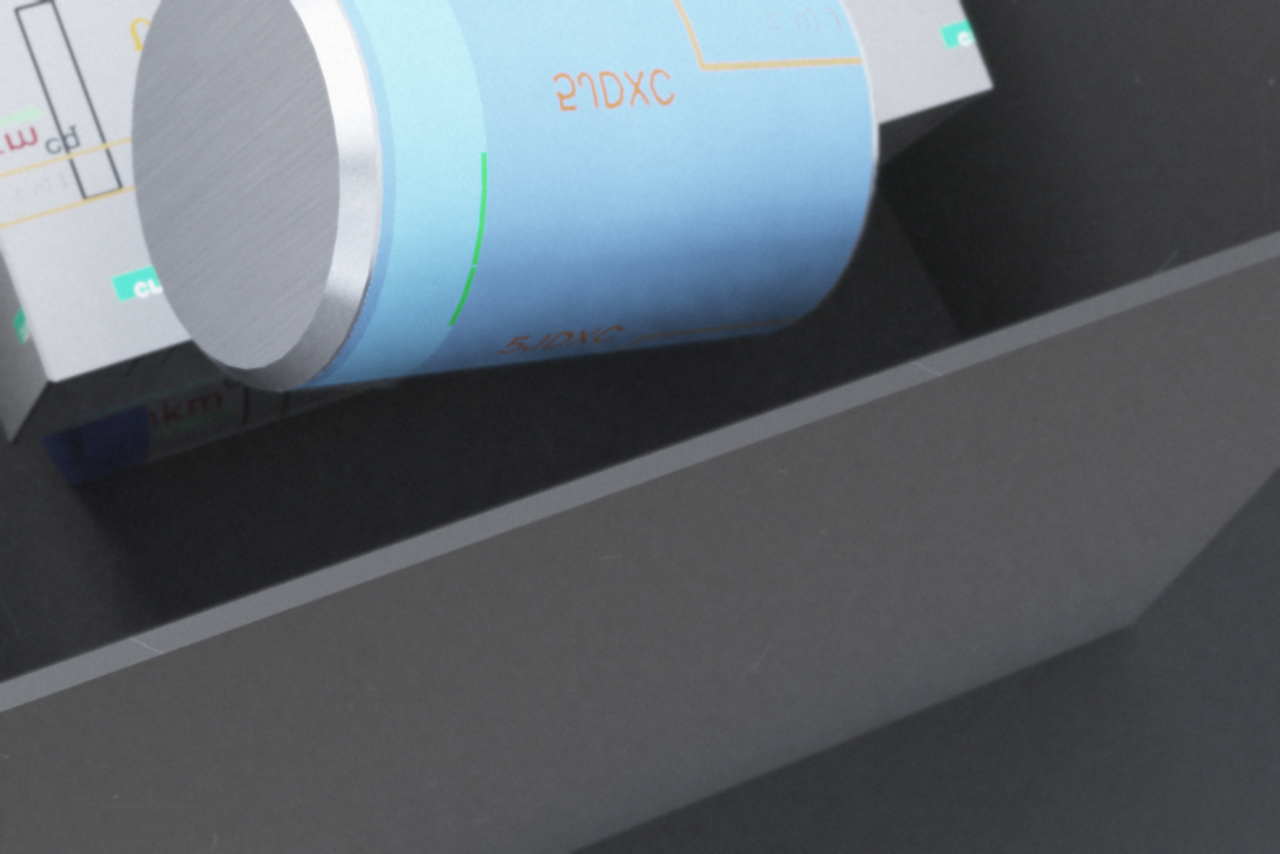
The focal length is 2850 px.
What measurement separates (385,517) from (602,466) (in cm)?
5.5

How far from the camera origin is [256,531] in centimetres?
65.8

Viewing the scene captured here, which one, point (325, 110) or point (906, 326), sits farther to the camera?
point (906, 326)

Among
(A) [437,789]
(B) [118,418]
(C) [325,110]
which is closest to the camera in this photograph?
(C) [325,110]

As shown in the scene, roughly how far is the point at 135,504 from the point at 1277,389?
0.260 m

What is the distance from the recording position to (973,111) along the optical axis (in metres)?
0.682

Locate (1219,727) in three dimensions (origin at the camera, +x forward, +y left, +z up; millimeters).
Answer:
(691, -140, -73)

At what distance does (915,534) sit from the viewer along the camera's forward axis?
53.5 centimetres

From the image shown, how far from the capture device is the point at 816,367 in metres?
0.709

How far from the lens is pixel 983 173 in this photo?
686 mm

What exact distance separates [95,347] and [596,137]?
11.4cm

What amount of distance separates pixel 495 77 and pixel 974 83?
0.551 feet

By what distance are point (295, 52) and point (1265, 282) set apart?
0.569 feet

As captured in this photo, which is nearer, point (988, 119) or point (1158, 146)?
point (1158, 146)

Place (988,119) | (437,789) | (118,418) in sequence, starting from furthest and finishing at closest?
(988,119) > (118,418) > (437,789)

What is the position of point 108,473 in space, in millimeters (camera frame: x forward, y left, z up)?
(632, 118, -10)

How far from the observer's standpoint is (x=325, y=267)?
43.6 cm

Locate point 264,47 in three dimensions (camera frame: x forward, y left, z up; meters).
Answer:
(0.443, 0.058, 0.059)

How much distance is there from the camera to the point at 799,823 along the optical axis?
0.657m

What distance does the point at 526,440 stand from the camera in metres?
0.683

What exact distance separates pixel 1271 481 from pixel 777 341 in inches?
5.19

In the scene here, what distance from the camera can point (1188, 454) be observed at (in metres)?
0.575

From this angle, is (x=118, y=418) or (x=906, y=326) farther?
(x=906, y=326)
